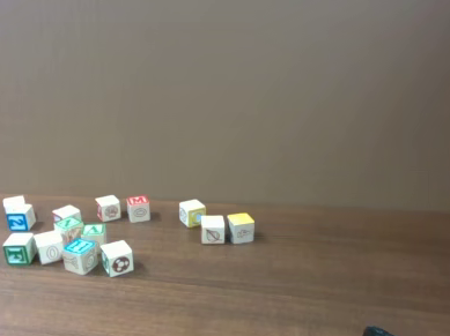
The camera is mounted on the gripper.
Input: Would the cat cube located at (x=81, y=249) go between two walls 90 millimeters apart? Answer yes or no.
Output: Yes.
